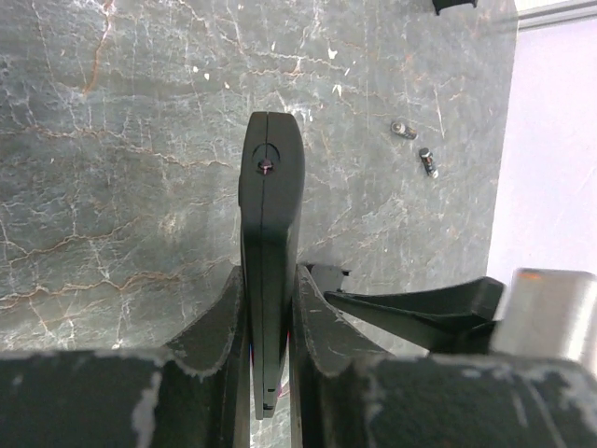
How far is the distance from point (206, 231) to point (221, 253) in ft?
0.053

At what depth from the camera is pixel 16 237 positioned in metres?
0.134

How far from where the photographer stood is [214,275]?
210mm

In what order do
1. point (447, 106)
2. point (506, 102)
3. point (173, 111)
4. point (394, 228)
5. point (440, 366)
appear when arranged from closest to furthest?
point (440, 366) < point (173, 111) < point (394, 228) < point (447, 106) < point (506, 102)

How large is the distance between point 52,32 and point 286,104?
134 millimetres

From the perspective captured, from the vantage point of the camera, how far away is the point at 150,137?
172 millimetres

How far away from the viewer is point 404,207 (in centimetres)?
41.0

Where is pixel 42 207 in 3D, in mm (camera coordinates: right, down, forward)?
(-92, -6, 140)

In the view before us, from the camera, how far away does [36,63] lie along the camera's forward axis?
0.134 meters

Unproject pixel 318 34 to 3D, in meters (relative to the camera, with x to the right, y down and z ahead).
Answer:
(0.013, -0.124, 0.264)

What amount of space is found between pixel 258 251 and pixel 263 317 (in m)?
0.022

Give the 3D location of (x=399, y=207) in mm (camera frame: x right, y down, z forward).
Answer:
(98, -16, 398)

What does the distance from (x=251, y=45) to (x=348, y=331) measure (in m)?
0.180

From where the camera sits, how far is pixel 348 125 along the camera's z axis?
1.005 feet

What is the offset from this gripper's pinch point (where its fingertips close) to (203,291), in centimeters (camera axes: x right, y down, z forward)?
(-3.9, 1.6, 5.7)

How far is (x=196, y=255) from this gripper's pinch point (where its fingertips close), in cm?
6.5

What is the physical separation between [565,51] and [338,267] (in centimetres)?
73.2

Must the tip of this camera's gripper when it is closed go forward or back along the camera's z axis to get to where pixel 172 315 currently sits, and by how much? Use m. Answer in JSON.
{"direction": "forward", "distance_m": 0.042}

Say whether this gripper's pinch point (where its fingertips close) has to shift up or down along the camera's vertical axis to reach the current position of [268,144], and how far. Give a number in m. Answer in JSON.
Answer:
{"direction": "up", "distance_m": 0.036}

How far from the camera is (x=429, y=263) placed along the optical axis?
48.7 centimetres

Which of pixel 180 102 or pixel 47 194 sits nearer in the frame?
pixel 47 194

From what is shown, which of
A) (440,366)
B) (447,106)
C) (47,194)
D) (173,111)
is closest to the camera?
(440,366)

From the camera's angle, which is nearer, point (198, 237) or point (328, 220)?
point (198, 237)

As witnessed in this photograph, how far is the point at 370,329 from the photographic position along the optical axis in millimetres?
365

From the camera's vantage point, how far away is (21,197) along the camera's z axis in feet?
0.440

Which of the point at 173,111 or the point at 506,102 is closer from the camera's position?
the point at 173,111

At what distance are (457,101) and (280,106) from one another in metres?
0.357
